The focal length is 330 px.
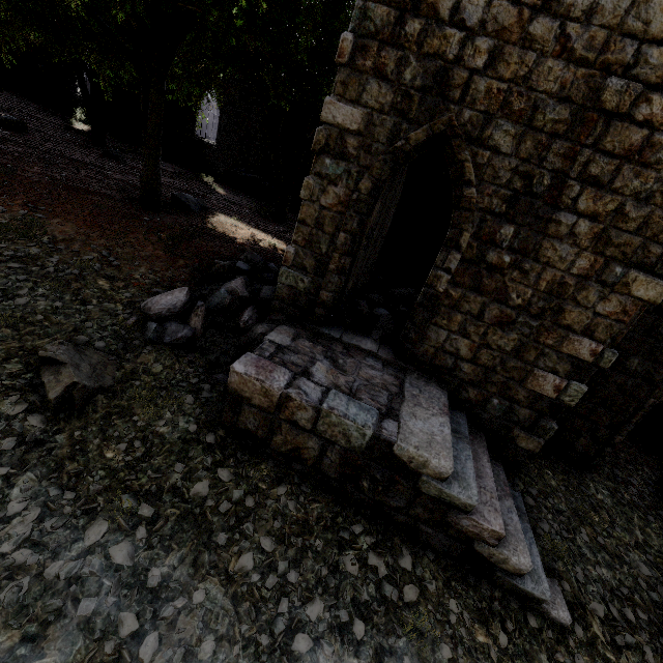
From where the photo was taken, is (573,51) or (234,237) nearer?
(573,51)

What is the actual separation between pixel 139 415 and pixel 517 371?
6.51 m

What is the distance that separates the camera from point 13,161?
938 centimetres

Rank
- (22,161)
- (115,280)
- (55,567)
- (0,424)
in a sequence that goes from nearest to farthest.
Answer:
(55,567)
(0,424)
(115,280)
(22,161)

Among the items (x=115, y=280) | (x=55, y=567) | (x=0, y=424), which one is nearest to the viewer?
(x=55, y=567)

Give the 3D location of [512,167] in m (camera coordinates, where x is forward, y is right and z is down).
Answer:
(5.08, 2.77, -2.52)

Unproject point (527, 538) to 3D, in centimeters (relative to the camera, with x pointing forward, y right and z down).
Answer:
(552, 327, 344)

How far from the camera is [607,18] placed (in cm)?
427

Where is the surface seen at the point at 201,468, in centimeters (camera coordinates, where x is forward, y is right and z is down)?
(484, -190, 200)

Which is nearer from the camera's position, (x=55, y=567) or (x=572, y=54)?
(x=55, y=567)

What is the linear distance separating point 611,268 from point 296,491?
600cm

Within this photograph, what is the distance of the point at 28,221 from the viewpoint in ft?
23.7

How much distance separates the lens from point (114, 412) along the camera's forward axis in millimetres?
5027

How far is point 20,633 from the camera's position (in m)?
3.15

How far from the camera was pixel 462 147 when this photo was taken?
512 centimetres

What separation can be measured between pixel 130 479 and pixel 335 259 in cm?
468

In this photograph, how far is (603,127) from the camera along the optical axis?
4652mm

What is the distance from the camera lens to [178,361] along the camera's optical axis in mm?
6129

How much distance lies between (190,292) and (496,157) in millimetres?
6519

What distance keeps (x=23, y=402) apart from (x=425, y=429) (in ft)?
19.1

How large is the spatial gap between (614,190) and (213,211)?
11.8 metres

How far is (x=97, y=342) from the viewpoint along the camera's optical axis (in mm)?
5816

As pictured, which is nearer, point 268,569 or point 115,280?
point 268,569
